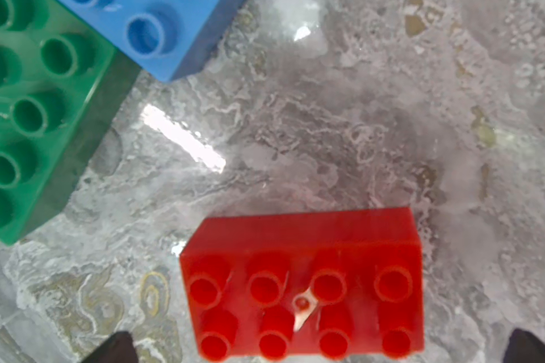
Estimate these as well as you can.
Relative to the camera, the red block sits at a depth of 9.7 cm.
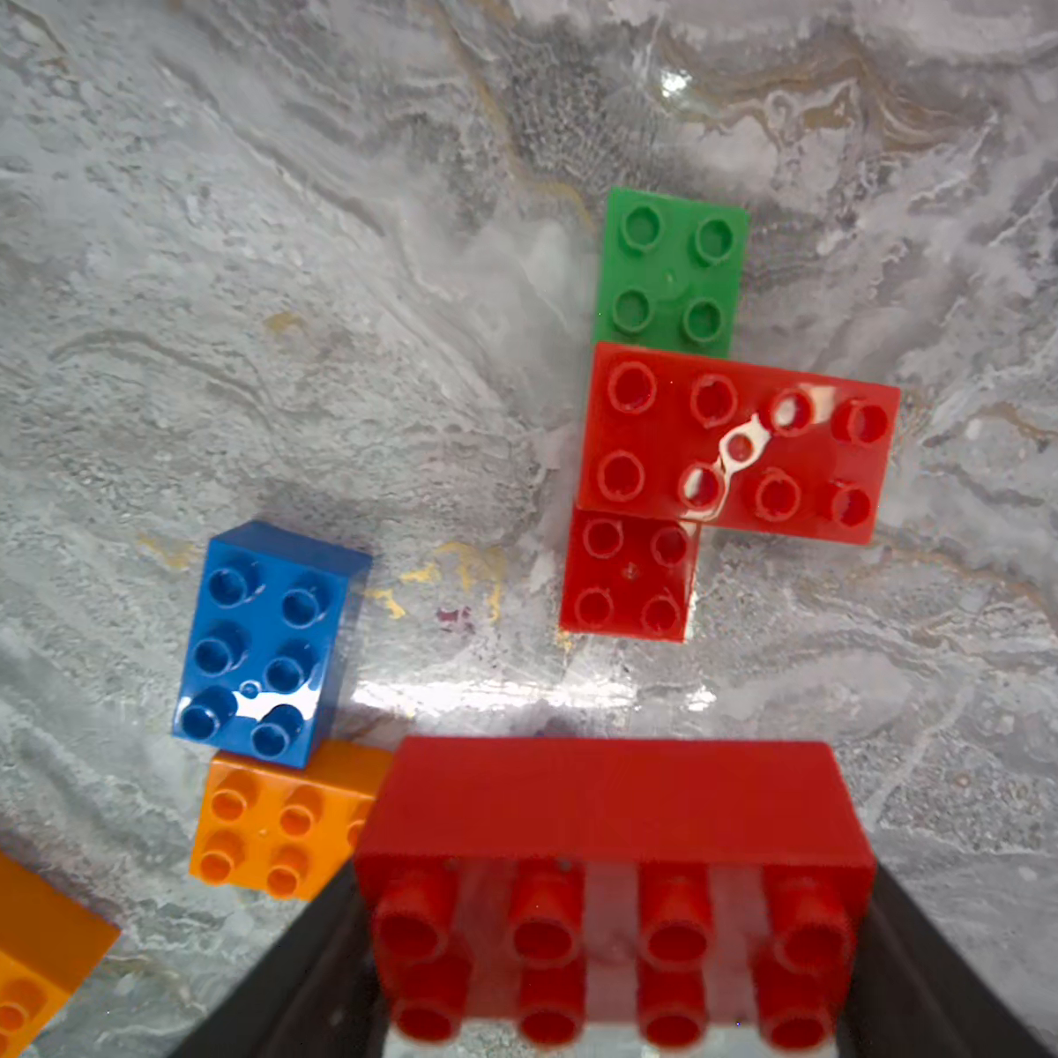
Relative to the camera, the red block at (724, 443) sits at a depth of 12.1 cm.
